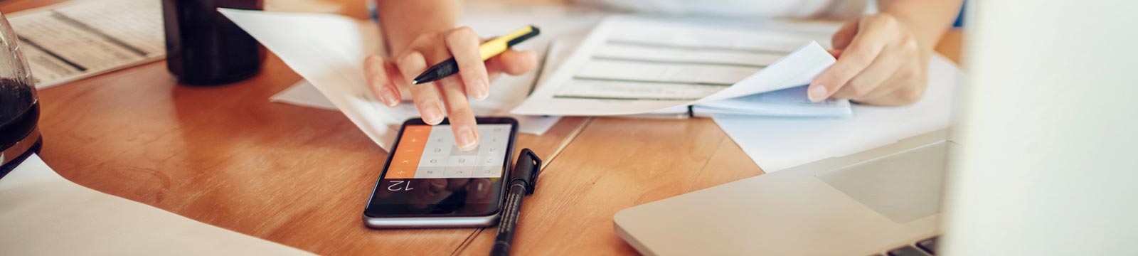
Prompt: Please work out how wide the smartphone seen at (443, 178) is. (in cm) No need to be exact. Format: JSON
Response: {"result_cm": 7}

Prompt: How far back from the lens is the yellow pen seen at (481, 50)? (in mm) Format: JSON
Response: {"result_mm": 684}

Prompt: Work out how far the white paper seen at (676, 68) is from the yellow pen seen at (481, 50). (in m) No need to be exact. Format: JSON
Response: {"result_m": 0.16}

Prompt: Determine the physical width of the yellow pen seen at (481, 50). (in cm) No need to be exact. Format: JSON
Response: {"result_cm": 1}

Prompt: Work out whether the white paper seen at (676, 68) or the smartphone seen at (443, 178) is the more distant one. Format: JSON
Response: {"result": "white paper"}

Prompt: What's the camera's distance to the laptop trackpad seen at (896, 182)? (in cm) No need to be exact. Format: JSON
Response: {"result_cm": 55}

